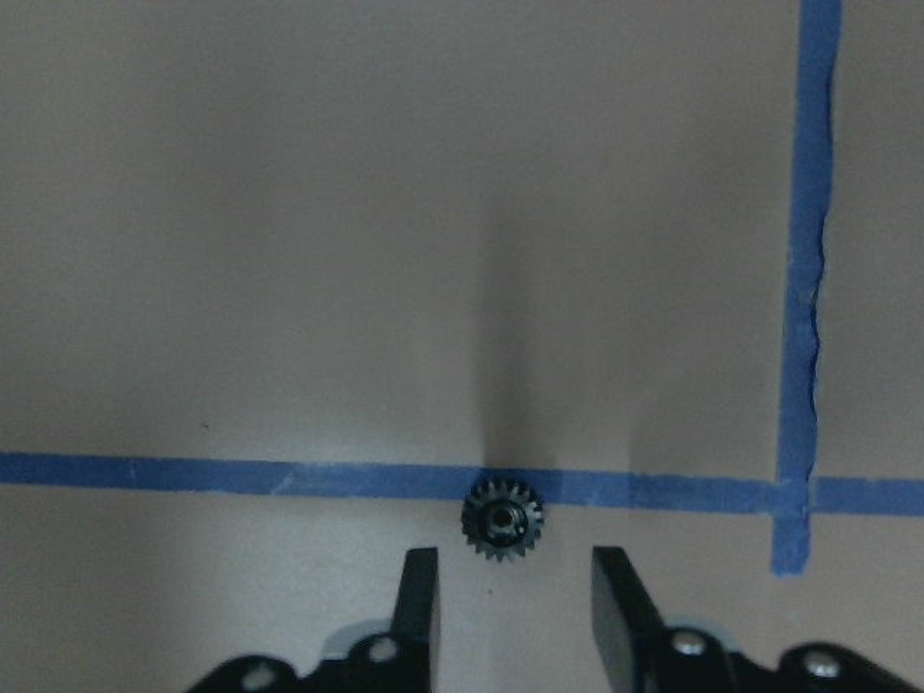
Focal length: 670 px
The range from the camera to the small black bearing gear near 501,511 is 18.4cm.
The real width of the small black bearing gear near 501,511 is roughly 2.2cm.
